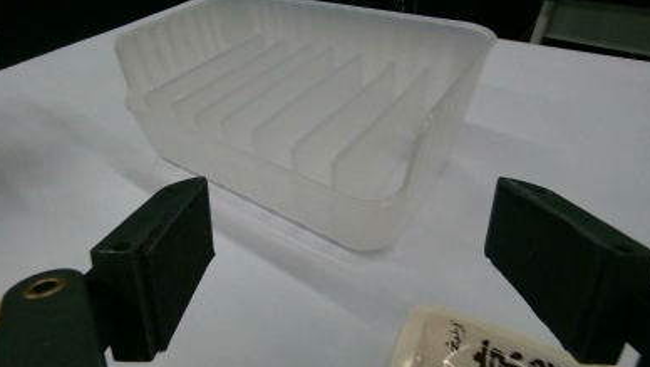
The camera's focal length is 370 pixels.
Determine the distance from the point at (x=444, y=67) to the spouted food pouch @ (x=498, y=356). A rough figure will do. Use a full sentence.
The point at (x=444, y=67) and the spouted food pouch @ (x=498, y=356) sit about 0.18 m from each other.

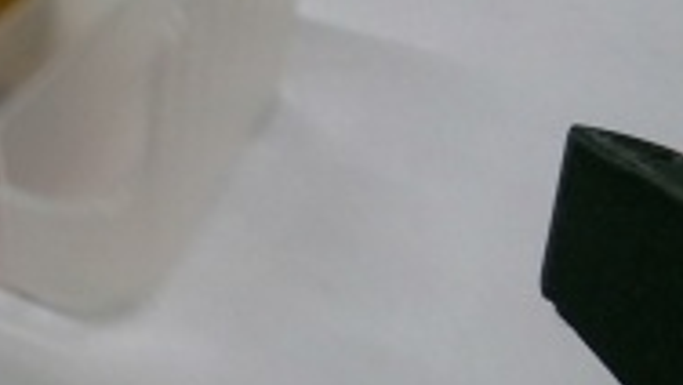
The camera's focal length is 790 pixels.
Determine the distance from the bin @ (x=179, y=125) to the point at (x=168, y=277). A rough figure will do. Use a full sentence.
The bin @ (x=179, y=125) and the point at (x=168, y=277) sit about 0.06 m from each other.

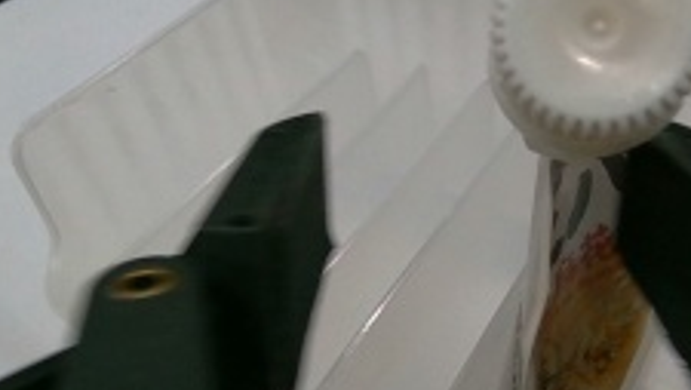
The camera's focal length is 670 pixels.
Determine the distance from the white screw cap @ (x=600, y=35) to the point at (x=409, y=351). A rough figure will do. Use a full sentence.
The white screw cap @ (x=600, y=35) and the point at (x=409, y=351) sit about 0.13 m from each other.

